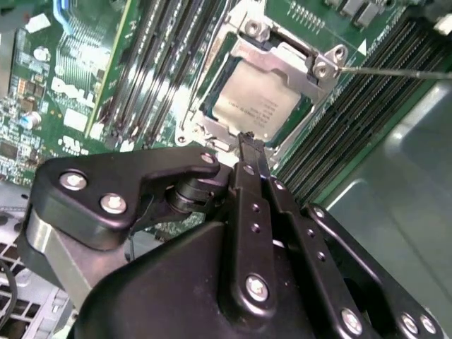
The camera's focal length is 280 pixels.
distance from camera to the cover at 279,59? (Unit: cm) 14.6 centimeters
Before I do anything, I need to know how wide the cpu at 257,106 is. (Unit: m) 0.043 meters
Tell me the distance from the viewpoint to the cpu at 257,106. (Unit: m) 0.168 meters
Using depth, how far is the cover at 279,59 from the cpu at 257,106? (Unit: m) 0.031 meters
